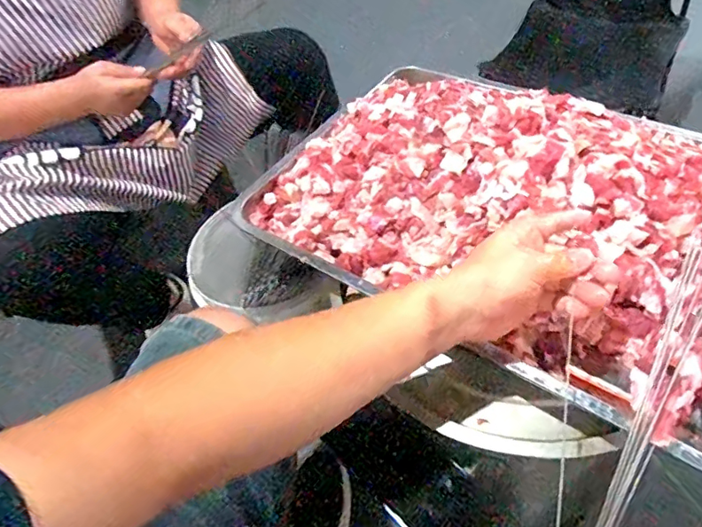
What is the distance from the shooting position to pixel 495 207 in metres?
0.47

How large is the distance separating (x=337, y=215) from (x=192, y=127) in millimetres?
431

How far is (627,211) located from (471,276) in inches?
7.59

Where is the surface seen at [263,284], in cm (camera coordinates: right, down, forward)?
(-10.8, 2.4, 67.2)

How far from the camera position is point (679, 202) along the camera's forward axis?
46.8 centimetres

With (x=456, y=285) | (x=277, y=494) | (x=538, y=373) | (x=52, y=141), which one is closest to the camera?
(x=456, y=285)

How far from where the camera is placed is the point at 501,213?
1.536 ft

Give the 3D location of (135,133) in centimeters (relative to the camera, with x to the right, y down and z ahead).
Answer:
(-35.1, -21.6, 85.7)

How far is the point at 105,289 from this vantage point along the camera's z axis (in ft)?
2.99

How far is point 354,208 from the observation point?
59.1 centimetres

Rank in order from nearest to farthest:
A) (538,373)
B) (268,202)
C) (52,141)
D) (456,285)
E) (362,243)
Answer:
(456,285), (538,373), (362,243), (268,202), (52,141)

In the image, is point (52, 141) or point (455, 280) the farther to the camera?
point (52, 141)

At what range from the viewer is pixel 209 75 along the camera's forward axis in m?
0.87

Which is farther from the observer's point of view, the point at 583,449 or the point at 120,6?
the point at 120,6

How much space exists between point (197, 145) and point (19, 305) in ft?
1.17

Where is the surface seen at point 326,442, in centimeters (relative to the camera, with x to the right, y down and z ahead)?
(-2.0, 16.5, 50.9)

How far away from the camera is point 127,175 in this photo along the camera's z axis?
0.85 meters

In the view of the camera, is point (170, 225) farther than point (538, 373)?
Yes

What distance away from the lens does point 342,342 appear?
0.39 m

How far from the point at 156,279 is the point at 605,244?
0.79 meters

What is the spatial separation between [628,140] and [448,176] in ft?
0.60

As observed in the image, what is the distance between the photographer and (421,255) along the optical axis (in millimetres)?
507

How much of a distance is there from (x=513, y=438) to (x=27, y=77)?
82.4 cm
